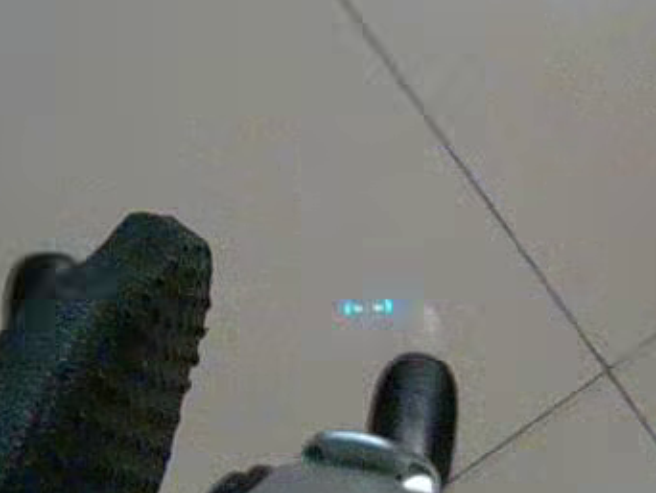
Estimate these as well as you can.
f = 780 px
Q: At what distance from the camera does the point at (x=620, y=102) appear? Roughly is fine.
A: 62 cm.
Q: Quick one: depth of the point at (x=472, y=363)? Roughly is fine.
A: About 65 cm.
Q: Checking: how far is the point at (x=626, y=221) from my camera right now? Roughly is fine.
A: The depth is 62 cm.
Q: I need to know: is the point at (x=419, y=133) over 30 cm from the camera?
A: yep
